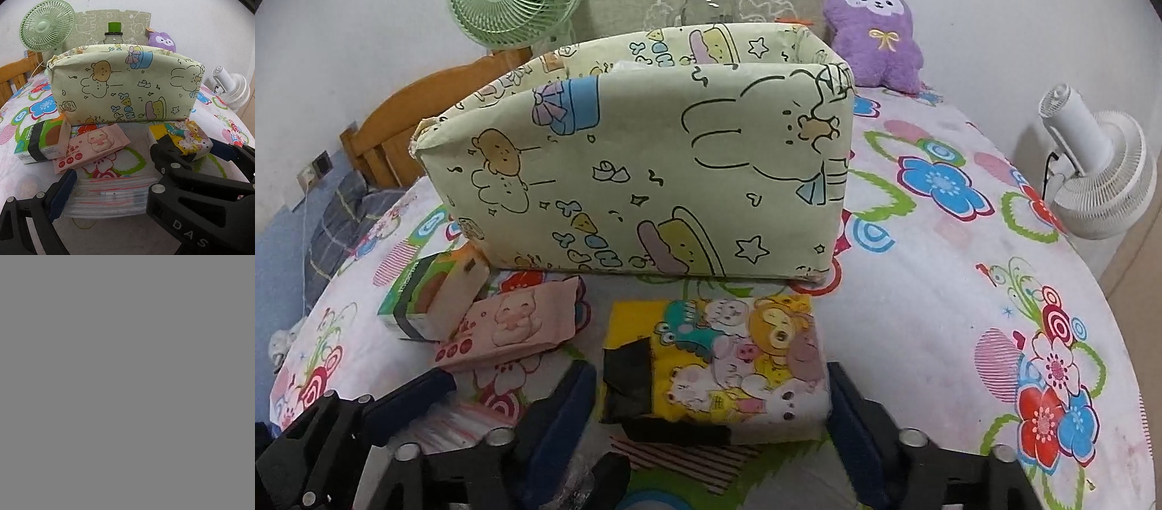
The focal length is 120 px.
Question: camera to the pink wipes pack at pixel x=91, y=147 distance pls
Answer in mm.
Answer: 127

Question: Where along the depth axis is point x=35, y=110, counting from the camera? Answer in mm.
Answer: 197

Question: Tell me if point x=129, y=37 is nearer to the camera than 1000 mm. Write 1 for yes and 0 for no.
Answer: 1

